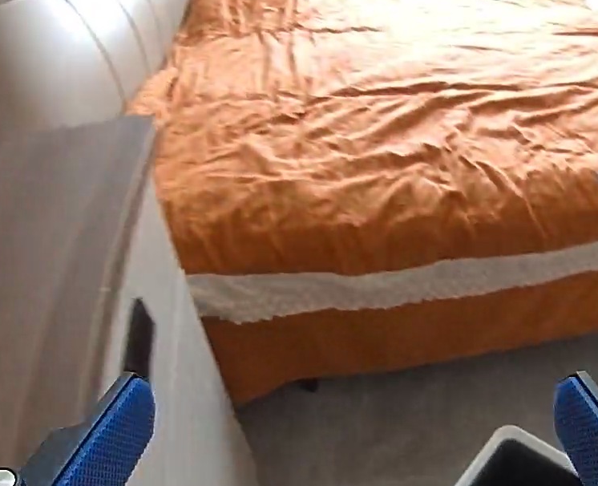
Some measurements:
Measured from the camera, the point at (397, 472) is 90.1 centimeters away.
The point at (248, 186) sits 74.2 centimeters from the camera.
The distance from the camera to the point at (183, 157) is 82.7 centimeters.
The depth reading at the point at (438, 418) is 98.2 centimeters.
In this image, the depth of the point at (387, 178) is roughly 76.1 centimeters.
